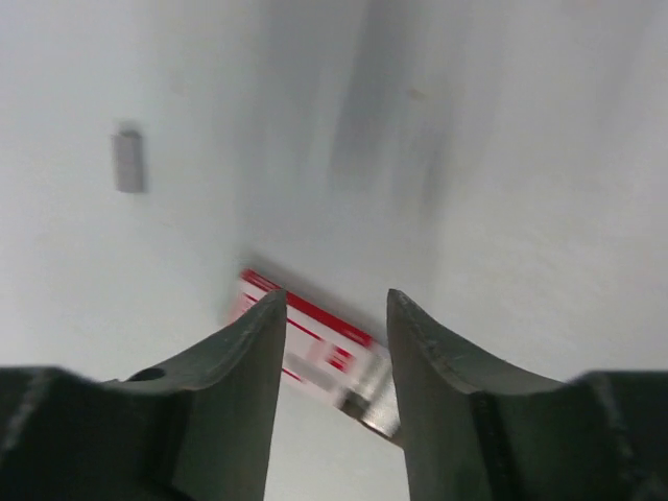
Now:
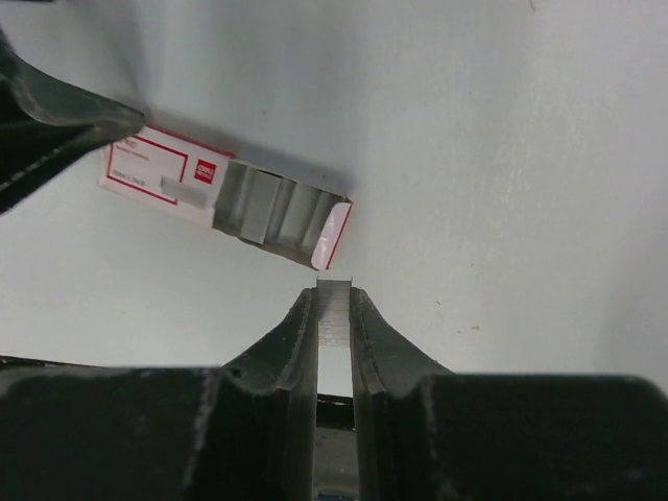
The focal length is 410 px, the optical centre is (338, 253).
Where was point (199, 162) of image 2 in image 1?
[334, 347]
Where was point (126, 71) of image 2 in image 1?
[273, 235]
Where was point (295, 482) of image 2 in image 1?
on the gripper
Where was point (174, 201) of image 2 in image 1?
[299, 377]
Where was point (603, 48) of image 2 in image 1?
out of view
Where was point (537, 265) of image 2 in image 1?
out of view
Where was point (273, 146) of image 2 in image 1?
hidden
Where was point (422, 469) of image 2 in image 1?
on the gripper
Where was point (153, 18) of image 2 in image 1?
[318, 194]
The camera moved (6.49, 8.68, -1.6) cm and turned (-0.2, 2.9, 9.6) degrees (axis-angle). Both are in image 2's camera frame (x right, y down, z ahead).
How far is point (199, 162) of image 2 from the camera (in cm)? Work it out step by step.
Match in image 1: (334, 347)
Lens distortion: small
Without the rotation = (334, 347) rotated by (0.2, -2.9, -9.6) degrees = (329, 347)
Parallax in y = 347 - 162 = 185 px
Pixels from centre = 347 - 253 = 94 px
Depth = (focal length × move down - pixels from centre × move ahead) / parallax = (410 × 8.68 - 94 × (-1.6)) / 185 = (3558.8 - (-150.4)) / 185 = 3709.2 / 185 = 20.0 cm
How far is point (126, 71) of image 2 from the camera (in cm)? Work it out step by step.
Match in image 1: (273, 235)
Lens distortion: small
Without the rotation = (273, 235) rotated by (0.2, -2.9, -9.6) degrees = (249, 246)
Parallax in y = 246 - 71 = 175 px
Pixels from centre = 246 - 253 = -7 px
Depth = (focal length × move down - pixels from centre × move ahead) / parallax = (410 × 8.68 - (-7) × (-1.6)) / 175 = (3558.8 - 11.2) / 175 = 3547.6 / 175 = 20.3 cm
